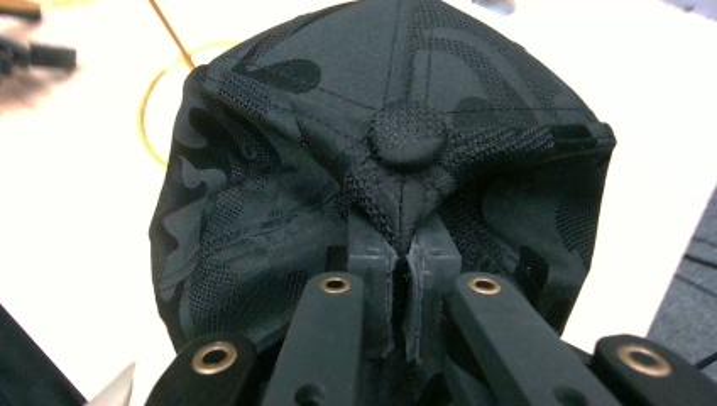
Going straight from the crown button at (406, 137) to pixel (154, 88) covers 37.1 centimetres.
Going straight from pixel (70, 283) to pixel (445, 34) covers 35.3 centimetres.
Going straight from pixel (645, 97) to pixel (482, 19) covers 17.1 centimetres.
